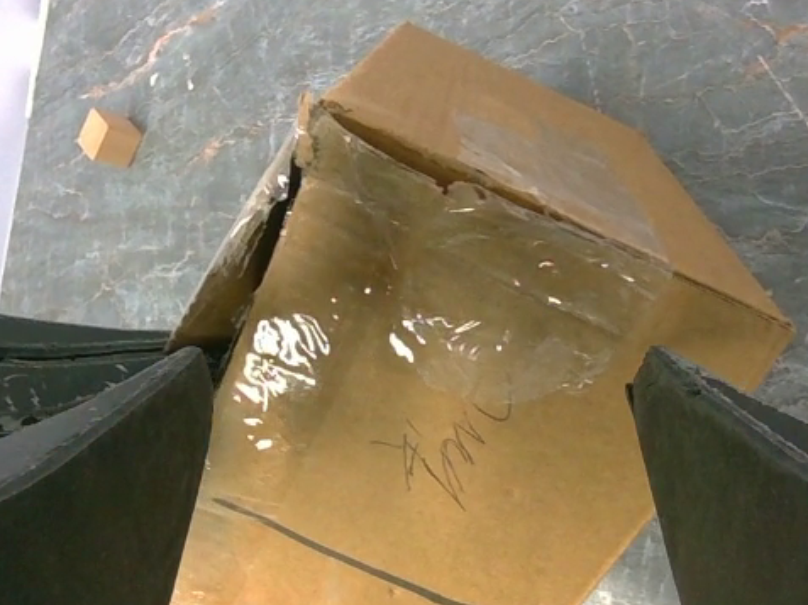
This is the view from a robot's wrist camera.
What depth does the camera see the box near (471, 249) at?
6.1 in
How much lateral travel brings the tool tip in line with the box near (471, 249)?
right 0.4 in
